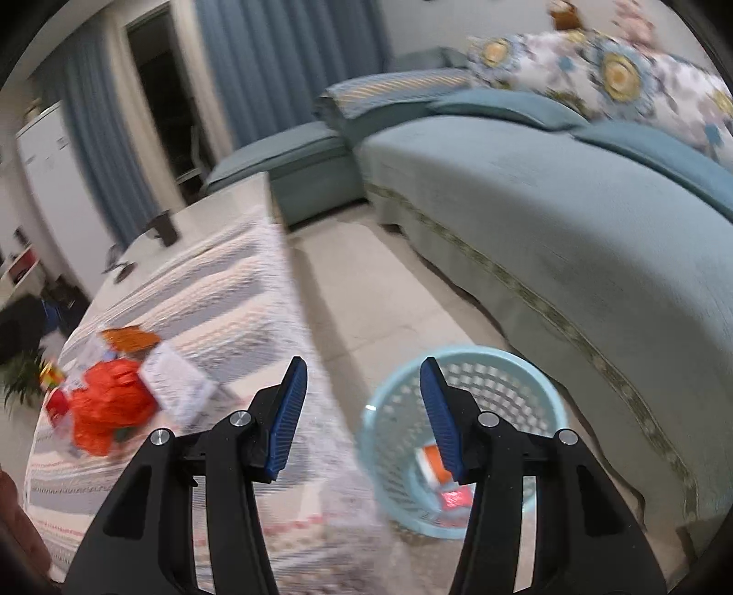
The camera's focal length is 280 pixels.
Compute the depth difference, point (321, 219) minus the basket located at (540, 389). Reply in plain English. My estimate is 1.128 m.
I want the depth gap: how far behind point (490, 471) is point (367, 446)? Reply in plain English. It's 0.273 m farther away.
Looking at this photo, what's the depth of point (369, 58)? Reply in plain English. Point (369, 58) sits about 1.751 m away.
